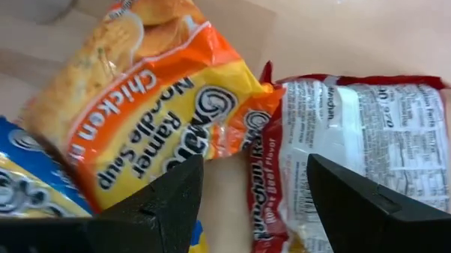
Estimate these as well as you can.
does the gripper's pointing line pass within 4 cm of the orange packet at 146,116 No.
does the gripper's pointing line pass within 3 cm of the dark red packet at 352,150 No.
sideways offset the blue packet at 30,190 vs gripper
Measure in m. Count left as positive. 0.10
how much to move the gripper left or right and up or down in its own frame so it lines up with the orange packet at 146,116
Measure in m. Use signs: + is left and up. (0.05, 0.02)
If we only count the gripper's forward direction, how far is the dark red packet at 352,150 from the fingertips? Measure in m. 0.02
